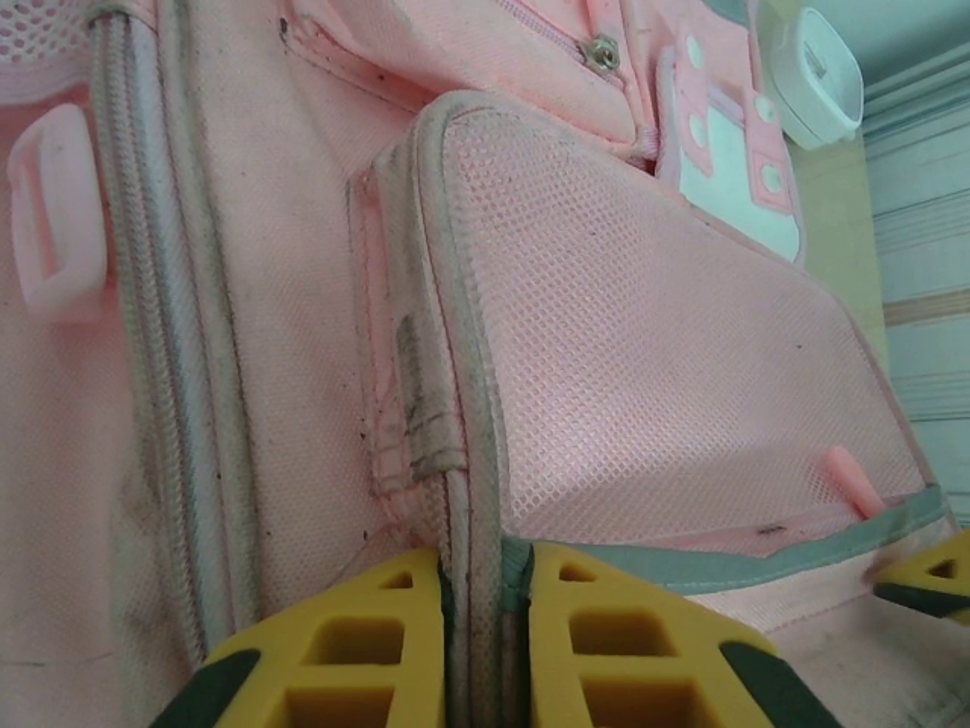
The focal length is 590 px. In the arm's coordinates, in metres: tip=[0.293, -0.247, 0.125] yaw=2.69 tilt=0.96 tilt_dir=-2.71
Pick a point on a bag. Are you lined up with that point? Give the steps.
Bag: pixel (479, 326)
Going straight down, the gripper lands at: (470, 573)
Gap right in the image ~ -0.004 m
Gap up in the image ~ 0.040 m
Image right, in the arm's axes = (cos(yaw), sin(yaw)) = (cos(2.69), sin(2.69)) = (-0.900, 0.436)
Image up, in the arm's axes = (-sin(yaw), cos(yaw)) = (-0.436, -0.900)
Move = gap right * image right + gap up * image up = -0.004 * (-0.900, 0.436) + 0.040 * (-0.436, -0.900) = (-0.014, -0.038) m
Goal = tip + move = (0.293, -0.247) + (-0.014, -0.038) = (0.279, -0.285) m
Length of the move = sqrt((-0.014)**2 + (-0.038)**2) = 0.040 m
Lined up (within 0.02 m)? 0.040 >= 0.02, so no
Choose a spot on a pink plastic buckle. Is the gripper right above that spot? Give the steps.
Pink plastic buckle: pixel (52, 173)
Going straight down, the gripper lands at: (470, 573)
Gap right in the image ~ -0.061 m
Gap up in the image ~ 0.069 m
Image right, in the arm's axes = (cos(yaw), sin(yaw)) = (cos(2.69), sin(2.69)) = (-0.900, 0.436)
Image up, in the arm's axes = (-sin(yaw), cos(yaw)) = (-0.436, -0.900)
Move = gap right * image right + gap up * image up = -0.061 * (-0.900, 0.436) + 0.069 * (-0.436, -0.900) = (0.025, -0.089) m
Goal = tip + move = (0.293, -0.247) + (0.025, -0.089) = (0.318, -0.336) m
Length of the move = sqrt(0.025**2 + (-0.089)**2) = 0.092 m
Lined up (within 0.02 m)? 0.092 >= 0.02, so no
